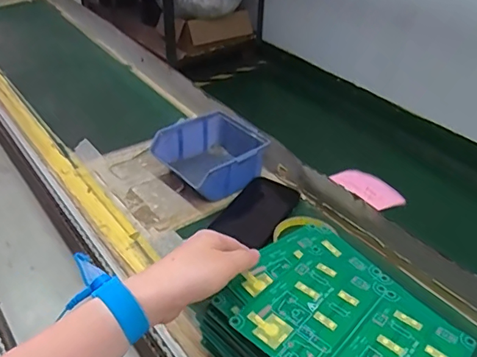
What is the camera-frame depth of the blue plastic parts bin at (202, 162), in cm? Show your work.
Opposite edges: (167, 126), (242, 189)
Actual size across the line of sight ≈ 14.6 cm
Size in pixels = sqrt((242 - 167)^2 + (189 - 126)^2) = 98 px
Focal length ≈ 470 px
Depth = focal length * actual size / size in pixels = 470 * 14.6 / 98 = 70.0 cm
